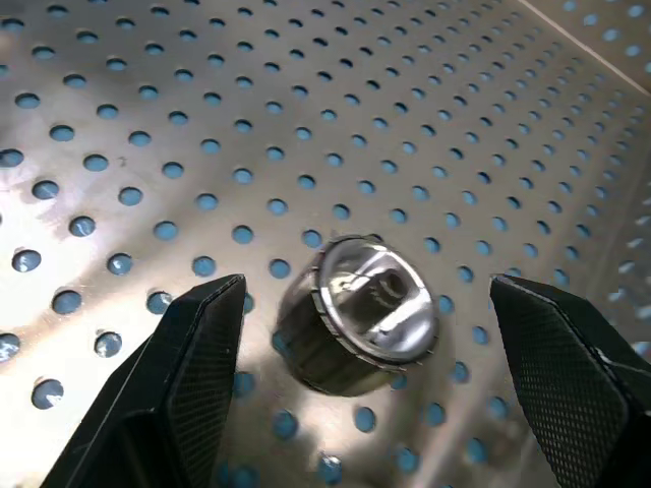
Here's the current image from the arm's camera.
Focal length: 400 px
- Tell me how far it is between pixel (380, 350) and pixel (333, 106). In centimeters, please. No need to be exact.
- Looks like 11 centimeters.
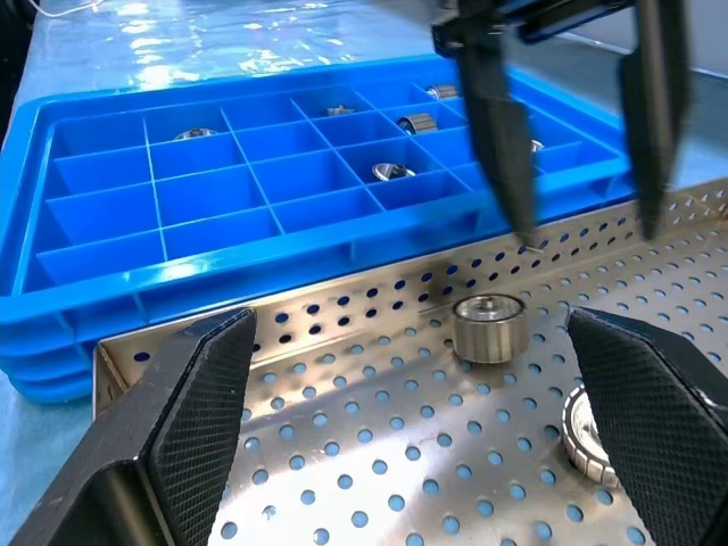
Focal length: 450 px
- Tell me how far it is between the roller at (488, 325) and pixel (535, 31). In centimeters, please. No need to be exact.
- Looks like 12 centimeters.
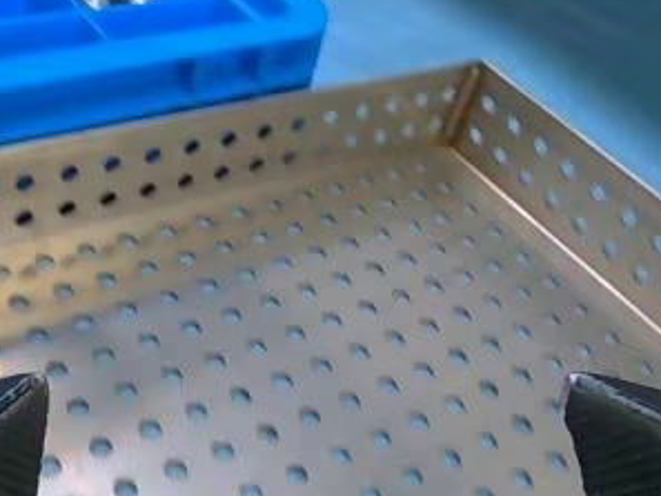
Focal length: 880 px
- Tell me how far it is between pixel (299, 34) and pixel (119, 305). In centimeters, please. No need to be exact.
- Looks like 12 centimeters.
